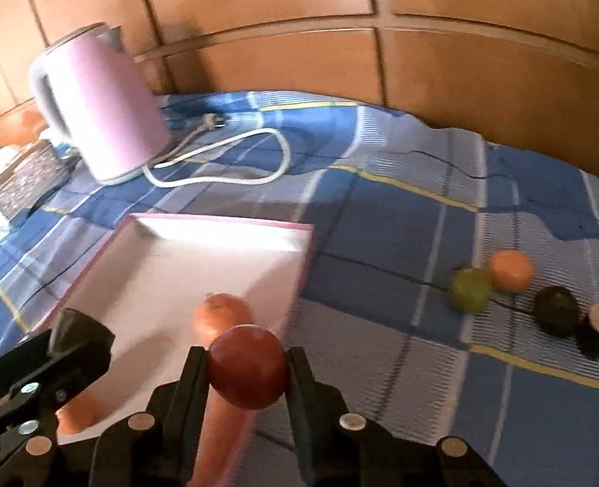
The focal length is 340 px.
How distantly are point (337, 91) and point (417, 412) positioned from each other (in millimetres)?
423

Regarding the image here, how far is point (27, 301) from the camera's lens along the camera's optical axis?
0.273 metres

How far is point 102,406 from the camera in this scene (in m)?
0.189

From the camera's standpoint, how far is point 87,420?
0.551 feet

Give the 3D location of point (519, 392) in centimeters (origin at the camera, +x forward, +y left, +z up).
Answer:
(17.5, -14.9, -9.2)

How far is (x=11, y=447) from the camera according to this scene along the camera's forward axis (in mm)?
49

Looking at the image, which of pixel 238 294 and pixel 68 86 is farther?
pixel 68 86

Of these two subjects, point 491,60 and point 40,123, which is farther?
point 40,123

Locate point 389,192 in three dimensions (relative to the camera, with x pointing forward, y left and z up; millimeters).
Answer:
(331, -90, 51)

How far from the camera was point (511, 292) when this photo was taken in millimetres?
236

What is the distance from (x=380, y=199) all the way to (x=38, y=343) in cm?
30.2

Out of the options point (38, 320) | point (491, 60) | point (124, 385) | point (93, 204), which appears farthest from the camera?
point (93, 204)

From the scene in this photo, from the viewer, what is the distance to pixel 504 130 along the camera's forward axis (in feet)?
1.267

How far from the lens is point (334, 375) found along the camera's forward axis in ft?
0.671

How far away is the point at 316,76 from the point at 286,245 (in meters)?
0.301

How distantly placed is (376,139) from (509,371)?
1.016ft

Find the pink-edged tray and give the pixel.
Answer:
(298,261)

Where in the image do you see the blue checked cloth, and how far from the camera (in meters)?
(476,406), 0.175 meters

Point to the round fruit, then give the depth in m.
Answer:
[248, 367], 0.100 m

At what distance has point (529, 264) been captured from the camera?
0.223 meters
